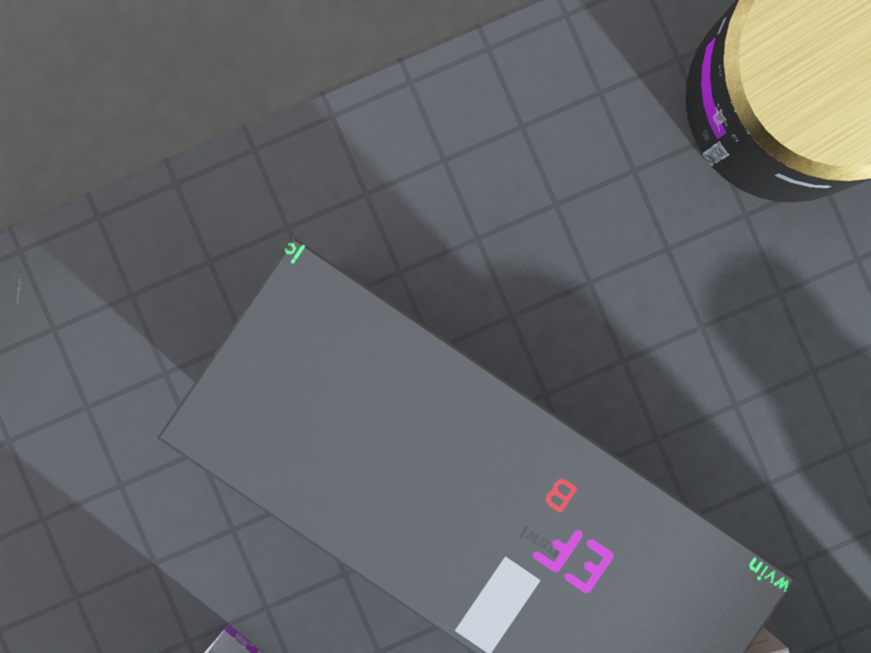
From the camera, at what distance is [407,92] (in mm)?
765

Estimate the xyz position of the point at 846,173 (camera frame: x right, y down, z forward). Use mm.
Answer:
(125, -46, 657)

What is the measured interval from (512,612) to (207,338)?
0.774 feet

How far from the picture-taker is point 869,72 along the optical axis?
65.5cm

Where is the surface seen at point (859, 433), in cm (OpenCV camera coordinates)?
(15.0, 3.8, 76.4)

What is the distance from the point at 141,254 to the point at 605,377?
170 millimetres

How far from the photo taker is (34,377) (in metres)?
0.764

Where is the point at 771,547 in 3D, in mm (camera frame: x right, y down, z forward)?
(119, 78, 764)

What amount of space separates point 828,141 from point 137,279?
0.830 ft

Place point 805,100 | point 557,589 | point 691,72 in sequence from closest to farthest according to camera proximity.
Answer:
point 557,589
point 805,100
point 691,72

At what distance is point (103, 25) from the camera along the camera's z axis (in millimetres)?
1459

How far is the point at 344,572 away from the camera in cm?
76.4

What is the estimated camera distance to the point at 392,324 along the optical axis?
1.849 ft

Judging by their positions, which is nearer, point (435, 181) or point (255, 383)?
point (255, 383)

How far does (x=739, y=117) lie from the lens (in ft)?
2.161

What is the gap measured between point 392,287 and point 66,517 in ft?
0.463

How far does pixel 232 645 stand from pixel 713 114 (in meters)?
0.240

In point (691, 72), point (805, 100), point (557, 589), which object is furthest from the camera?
point (691, 72)

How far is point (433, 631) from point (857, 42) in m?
0.257

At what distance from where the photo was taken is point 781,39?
655 millimetres

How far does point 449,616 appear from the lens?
56.3 cm
